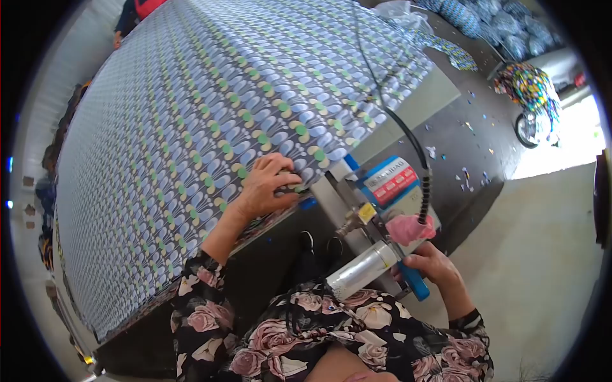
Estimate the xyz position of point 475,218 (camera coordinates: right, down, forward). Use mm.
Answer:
(1229, 147, 1061)

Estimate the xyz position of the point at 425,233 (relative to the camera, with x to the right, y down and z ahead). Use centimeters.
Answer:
(12.6, 3.7, 18.5)

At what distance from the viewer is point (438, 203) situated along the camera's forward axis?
1.159 metres

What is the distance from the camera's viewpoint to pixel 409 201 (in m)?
0.265

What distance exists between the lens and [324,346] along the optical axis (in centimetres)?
17.7

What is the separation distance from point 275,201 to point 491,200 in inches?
66.12

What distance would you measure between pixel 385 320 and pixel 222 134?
48.1 cm

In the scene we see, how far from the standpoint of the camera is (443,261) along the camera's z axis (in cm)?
27.6

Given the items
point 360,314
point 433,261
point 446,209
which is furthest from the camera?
point 446,209

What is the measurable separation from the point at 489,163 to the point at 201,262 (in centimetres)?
198.4

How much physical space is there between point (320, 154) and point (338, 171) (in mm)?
49

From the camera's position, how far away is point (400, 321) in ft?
0.723

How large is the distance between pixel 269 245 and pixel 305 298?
1063mm

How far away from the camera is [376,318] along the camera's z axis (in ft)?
0.749

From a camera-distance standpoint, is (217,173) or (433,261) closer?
(433,261)

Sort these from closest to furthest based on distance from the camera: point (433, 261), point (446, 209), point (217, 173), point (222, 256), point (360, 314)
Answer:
point (360, 314), point (433, 261), point (222, 256), point (217, 173), point (446, 209)

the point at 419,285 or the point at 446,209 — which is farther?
the point at 446,209

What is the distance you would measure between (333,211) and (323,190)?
0.149ft

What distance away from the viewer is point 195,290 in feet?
0.885

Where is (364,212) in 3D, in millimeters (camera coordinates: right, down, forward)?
(73, 19, 258)

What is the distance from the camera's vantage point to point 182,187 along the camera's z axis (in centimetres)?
40.3

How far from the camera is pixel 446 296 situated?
0.900 feet

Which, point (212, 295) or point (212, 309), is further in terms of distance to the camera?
point (212, 295)
